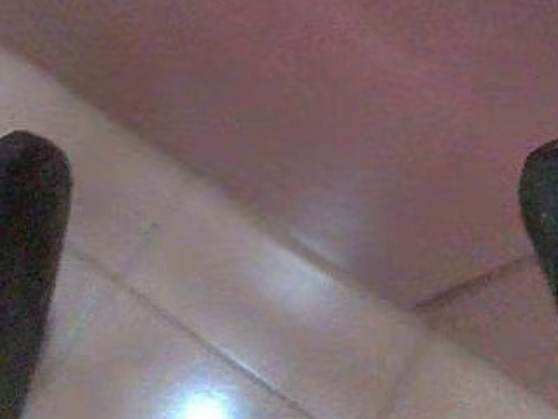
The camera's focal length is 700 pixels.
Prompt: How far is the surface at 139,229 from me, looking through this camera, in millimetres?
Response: Maybe 740 millimeters.

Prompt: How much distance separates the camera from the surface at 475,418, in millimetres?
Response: Around 714 millimeters.

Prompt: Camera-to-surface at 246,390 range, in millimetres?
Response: The depth is 714 millimeters.

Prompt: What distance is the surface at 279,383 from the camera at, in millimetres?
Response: Depth: 714 millimeters.

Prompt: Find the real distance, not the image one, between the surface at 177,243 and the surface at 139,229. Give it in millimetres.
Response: 44 millimeters

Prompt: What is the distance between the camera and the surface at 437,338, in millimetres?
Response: I'd estimate 719 millimeters.

